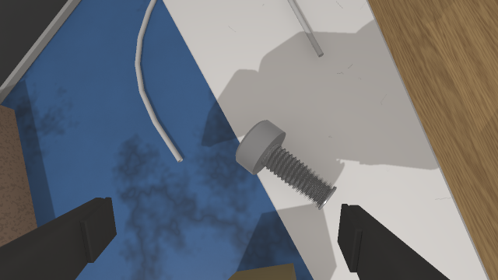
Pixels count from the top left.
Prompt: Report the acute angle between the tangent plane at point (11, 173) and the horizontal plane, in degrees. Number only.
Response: 90

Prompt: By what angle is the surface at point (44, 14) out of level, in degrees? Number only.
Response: 0

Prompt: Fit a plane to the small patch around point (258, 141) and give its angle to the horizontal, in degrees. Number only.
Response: 2

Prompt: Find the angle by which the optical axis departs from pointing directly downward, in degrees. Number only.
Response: 17

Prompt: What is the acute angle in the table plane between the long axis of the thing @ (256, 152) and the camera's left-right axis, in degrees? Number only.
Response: 39

